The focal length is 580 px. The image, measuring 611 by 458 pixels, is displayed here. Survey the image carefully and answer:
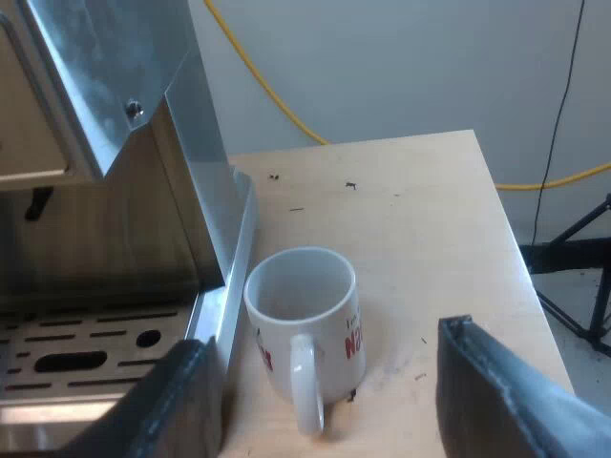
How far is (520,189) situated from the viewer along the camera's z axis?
1444mm

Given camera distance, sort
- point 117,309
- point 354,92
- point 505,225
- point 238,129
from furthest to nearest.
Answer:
point 238,129
point 354,92
point 505,225
point 117,309

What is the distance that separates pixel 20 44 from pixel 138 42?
0.111 m

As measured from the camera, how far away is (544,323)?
48.3 cm

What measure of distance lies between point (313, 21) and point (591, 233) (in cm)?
89.6

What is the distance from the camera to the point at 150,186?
1.426 feet

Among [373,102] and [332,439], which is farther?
[373,102]

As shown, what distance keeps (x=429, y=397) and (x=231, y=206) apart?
24.2 cm

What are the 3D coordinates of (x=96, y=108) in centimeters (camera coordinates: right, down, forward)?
(-11.2, -6.8, 30.3)

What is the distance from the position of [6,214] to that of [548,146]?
121.9 cm

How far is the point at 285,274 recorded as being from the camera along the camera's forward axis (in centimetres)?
45.4

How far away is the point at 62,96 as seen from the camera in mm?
281

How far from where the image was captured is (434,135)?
740mm

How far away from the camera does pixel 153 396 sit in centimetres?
9.1

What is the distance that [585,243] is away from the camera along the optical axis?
1544 mm

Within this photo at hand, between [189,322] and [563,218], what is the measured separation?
1280 millimetres

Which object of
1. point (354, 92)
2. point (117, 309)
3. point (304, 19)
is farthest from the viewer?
point (354, 92)

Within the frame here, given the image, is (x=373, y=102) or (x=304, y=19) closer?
(x=304, y=19)

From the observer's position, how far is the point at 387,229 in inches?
23.91

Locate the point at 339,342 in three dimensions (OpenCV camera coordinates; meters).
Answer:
(0.018, 0.072, 0.412)

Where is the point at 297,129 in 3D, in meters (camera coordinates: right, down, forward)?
(-0.040, -0.267, 1.405)

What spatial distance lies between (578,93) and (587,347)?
1.958 ft

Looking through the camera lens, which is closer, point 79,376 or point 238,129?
point 79,376
